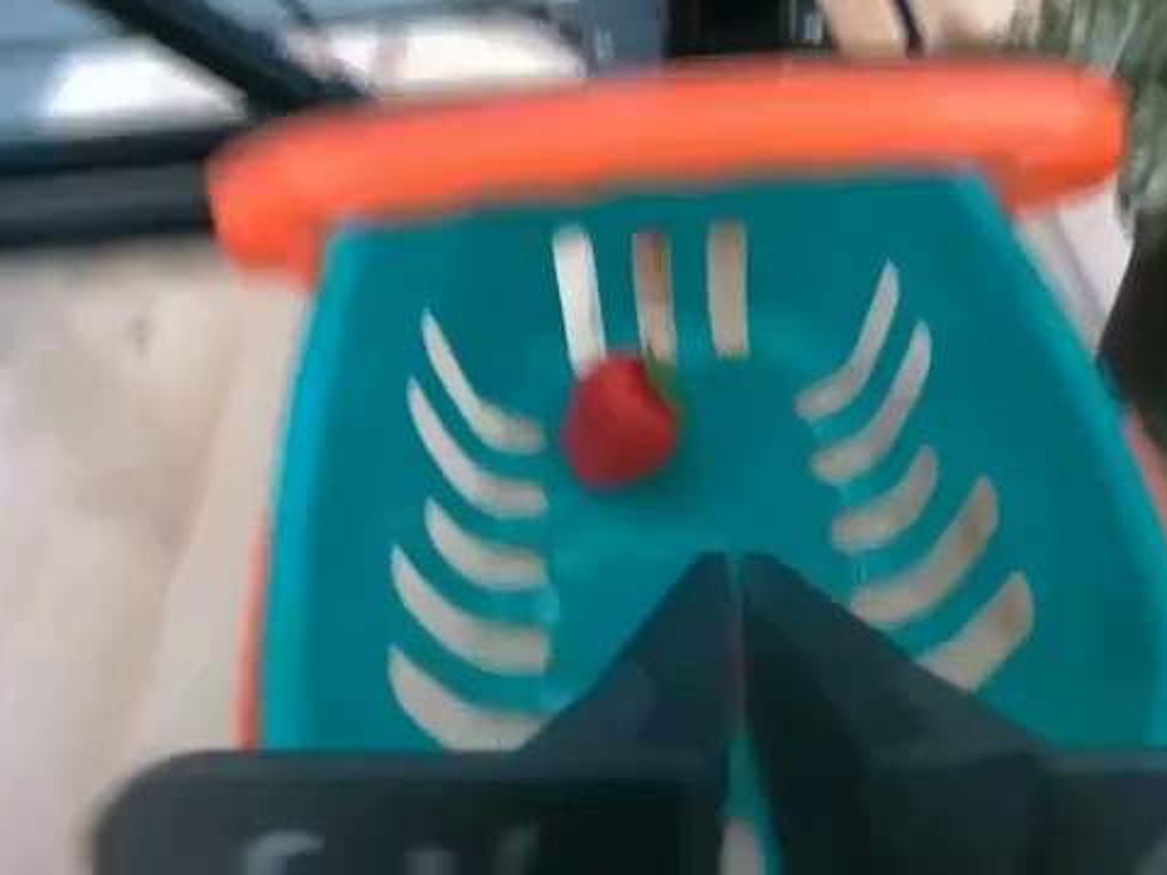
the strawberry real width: 3.7 centimetres.
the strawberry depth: 24.4 centimetres.
